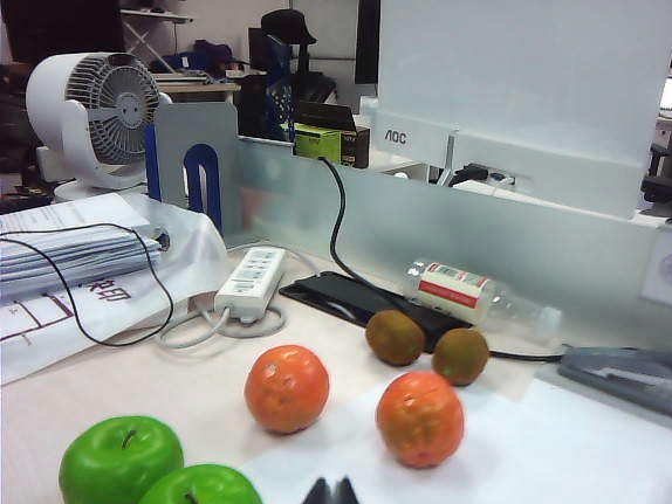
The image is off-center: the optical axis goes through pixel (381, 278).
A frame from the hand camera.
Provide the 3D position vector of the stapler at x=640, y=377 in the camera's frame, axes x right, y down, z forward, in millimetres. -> (265, 100, 546)
